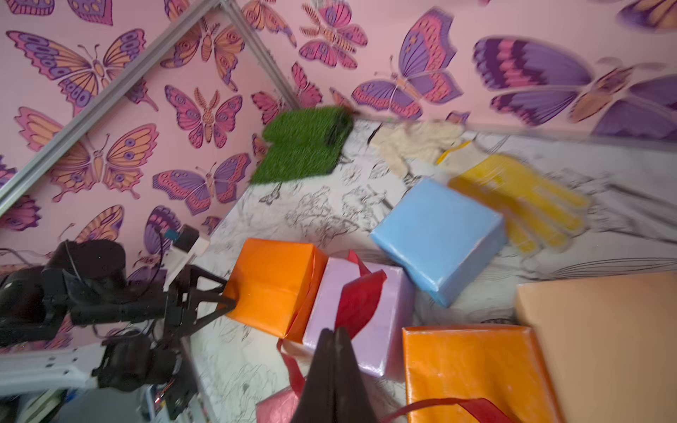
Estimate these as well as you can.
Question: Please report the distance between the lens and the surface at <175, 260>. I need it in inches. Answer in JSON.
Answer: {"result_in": 14}

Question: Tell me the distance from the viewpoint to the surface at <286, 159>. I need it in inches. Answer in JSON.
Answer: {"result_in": 29}

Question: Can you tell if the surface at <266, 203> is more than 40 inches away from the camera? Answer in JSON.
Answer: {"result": false}

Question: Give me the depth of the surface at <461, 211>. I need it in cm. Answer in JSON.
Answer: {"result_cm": 34}

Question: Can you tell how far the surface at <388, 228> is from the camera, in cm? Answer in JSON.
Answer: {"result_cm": 38}

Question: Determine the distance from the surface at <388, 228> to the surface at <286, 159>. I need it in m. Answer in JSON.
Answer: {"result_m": 0.47}

